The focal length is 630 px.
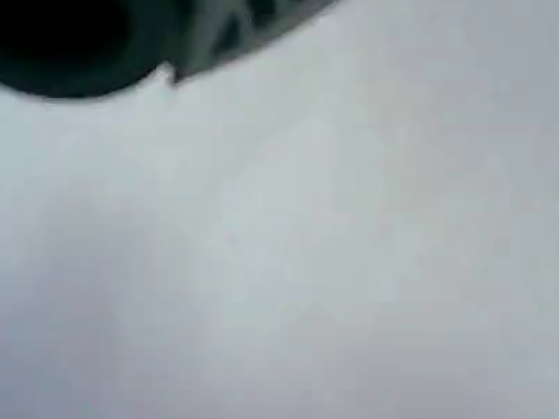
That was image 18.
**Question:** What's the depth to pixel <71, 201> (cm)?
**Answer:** 18.0 cm.

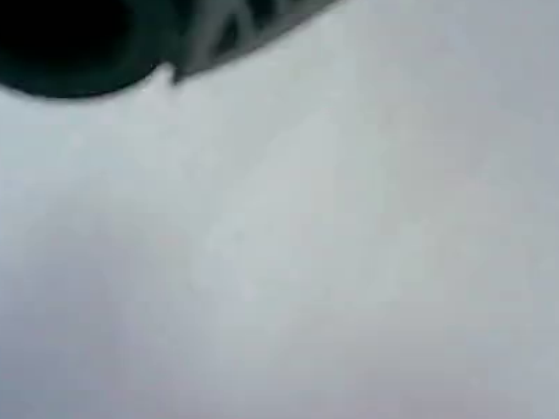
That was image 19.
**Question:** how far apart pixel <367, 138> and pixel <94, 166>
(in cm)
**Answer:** 7.3 cm.

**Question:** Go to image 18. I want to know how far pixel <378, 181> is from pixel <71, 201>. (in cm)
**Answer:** 8.5 cm.

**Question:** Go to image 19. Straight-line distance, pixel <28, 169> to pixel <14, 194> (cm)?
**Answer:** 0.9 cm.

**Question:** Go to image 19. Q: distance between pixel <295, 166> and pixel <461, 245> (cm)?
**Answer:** 5.1 cm.

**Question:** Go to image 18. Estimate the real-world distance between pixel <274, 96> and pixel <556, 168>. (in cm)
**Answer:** 7.5 cm.

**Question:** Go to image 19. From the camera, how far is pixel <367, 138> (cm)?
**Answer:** 16.2 cm.

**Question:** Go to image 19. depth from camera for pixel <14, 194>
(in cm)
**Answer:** 18.1 cm.

